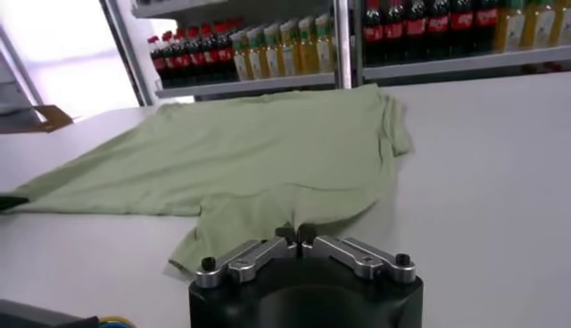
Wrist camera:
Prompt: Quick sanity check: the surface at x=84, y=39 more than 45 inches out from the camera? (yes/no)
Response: yes

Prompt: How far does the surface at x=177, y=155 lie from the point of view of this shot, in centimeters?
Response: It's about 50.2 centimeters away.

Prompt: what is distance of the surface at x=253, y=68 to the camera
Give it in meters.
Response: I'd estimate 1.264 meters.

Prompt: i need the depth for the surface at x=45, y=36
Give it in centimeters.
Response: It's 236.6 centimeters away.

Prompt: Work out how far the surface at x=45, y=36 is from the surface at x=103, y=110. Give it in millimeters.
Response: ~683 millimeters

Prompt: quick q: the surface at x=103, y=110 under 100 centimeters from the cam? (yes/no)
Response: no

